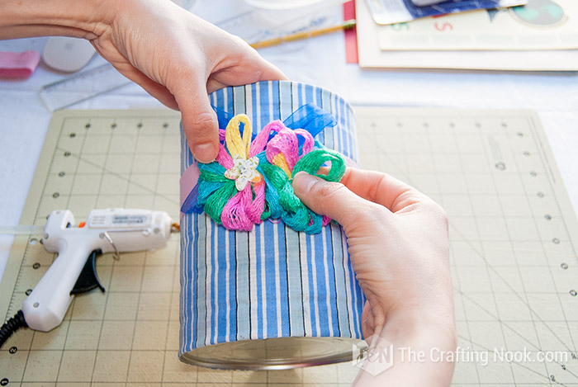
What is the distance between the camera and the glue gun trigger? Tell me briefly. The camera is 50.6 centimetres from the glue gun trigger.
camera to the striped fabric can at (268, 264) distance pls
Tell me briefly. It's roughly 39.0 centimetres from the lens.
how far between the striped fabric can at (268, 264) and the glue gun trigger at (88, 276)
Tell me briefly. Around 17.6 centimetres, point to point.
Please report the distance between the lens and point (326, 308). Tell me briefly. The camera is 38.5 centimetres from point (326, 308).
What's the distance to point (419, 262) from the camera position? Tell me briefly. Depth: 38.1 centimetres.
Please report the distance between the lens and point (213, 149). Tell me briefly. Close to 40.9 centimetres.
